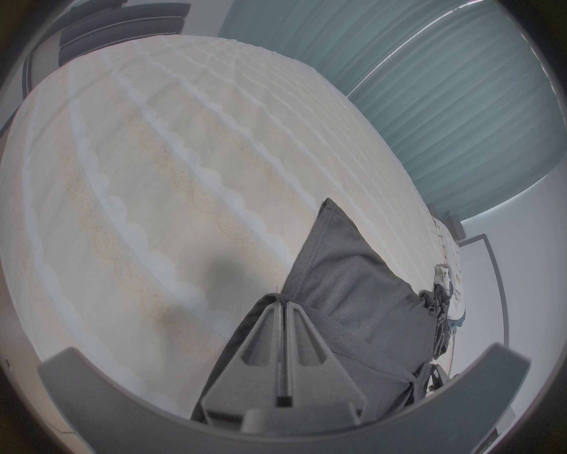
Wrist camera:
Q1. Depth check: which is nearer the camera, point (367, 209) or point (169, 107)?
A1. point (169, 107)

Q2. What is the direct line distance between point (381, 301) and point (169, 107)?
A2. 14.1 in

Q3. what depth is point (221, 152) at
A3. 5.5 in

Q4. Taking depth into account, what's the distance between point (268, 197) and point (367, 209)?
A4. 8.2 in

